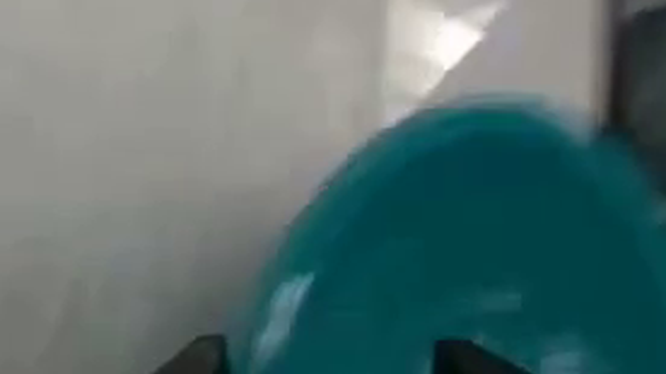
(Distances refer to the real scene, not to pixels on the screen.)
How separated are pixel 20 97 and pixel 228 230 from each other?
0.201ft

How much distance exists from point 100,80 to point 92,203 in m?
0.03

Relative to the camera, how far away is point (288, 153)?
0.22 meters

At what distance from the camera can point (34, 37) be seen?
0.534 feet

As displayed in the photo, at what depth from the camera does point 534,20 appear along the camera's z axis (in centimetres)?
33.7

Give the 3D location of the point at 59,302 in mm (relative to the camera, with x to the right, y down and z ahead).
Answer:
(-57, 24, 157)

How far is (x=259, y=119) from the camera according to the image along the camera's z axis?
0.21 metres

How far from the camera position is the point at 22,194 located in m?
0.15

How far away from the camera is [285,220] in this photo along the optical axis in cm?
21.2

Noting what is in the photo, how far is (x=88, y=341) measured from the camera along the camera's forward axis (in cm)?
16.0

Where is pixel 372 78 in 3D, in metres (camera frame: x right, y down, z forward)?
(0.012, -0.033, 0.249)

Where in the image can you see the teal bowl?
[493,322]

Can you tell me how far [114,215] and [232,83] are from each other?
0.174 ft

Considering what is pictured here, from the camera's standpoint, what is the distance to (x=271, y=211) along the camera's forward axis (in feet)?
0.68
